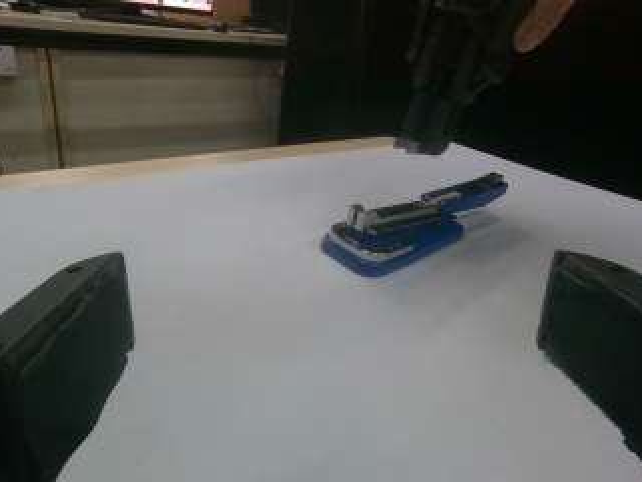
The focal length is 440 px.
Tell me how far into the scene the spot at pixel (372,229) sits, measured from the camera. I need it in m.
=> About 0.32 m.
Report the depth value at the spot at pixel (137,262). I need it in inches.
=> About 11 in.
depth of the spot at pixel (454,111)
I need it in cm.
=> About 32 cm.
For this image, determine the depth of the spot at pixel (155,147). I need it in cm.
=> About 143 cm.
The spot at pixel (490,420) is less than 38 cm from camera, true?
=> Yes.
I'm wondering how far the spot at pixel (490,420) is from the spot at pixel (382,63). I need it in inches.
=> About 45 in.
